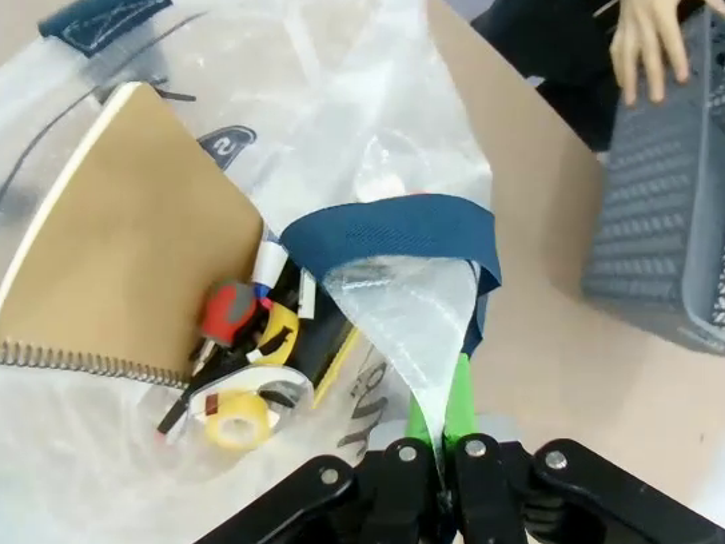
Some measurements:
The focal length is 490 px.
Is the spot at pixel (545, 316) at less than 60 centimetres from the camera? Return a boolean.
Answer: True
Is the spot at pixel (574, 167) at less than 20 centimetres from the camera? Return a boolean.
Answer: False
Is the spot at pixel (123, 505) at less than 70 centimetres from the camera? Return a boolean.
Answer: True
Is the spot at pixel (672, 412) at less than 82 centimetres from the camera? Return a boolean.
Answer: True
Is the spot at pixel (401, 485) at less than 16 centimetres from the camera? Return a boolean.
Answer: True
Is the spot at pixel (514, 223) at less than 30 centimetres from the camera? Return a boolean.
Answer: False
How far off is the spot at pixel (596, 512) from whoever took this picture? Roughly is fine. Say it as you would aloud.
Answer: Eight centimetres.
